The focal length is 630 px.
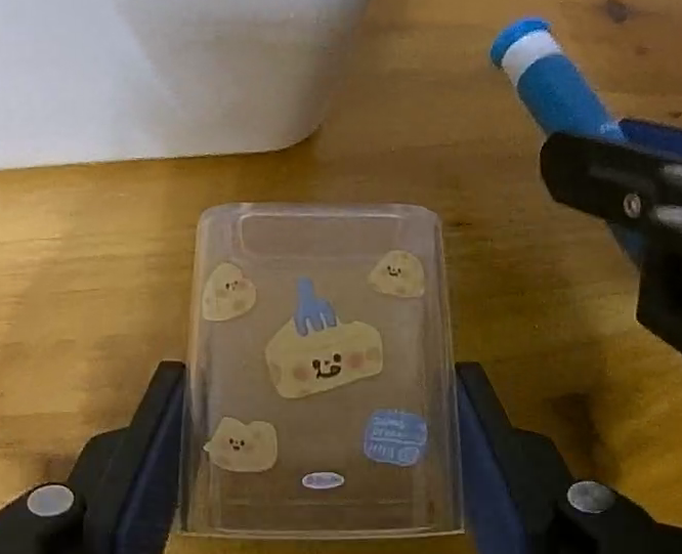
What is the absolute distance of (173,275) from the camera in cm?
16.5

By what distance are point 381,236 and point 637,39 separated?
0.205 m

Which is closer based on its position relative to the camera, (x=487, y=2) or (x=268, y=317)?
(x=268, y=317)

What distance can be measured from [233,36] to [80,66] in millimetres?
37

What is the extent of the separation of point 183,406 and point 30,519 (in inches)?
1.55

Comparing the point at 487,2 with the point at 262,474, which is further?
the point at 487,2

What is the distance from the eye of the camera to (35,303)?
154 mm

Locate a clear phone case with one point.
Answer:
[321,365]

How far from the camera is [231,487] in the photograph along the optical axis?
104mm

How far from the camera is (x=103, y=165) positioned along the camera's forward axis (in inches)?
6.84

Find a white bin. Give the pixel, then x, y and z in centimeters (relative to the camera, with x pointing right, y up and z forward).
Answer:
(5, 68), at (-7.9, 4.8, 12.6)

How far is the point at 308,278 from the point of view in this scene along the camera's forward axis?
0.119m

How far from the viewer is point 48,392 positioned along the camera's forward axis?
145mm

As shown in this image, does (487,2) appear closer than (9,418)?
No

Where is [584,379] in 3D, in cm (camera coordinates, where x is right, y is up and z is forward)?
(7.1, -3.1, 17.4)

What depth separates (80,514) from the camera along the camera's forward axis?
7.6cm

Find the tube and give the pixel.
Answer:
(548, 73)

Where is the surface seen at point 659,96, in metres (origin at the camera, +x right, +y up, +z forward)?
(0.137, 0.073, 0.235)

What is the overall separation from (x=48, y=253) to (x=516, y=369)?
0.439 feet

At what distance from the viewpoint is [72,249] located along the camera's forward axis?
0.162 metres
